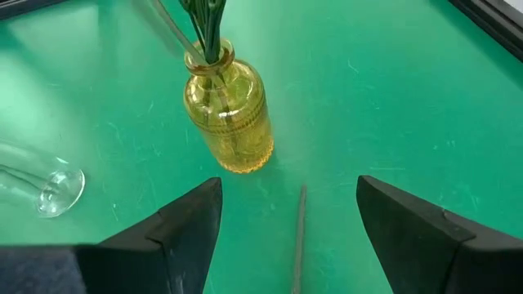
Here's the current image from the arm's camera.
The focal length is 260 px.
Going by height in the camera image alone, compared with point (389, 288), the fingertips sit higher.
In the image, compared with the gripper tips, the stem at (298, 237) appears lower.
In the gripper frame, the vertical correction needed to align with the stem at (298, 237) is 9.9 centimeters down.
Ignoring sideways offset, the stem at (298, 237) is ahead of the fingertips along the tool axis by 9.0 centimeters.
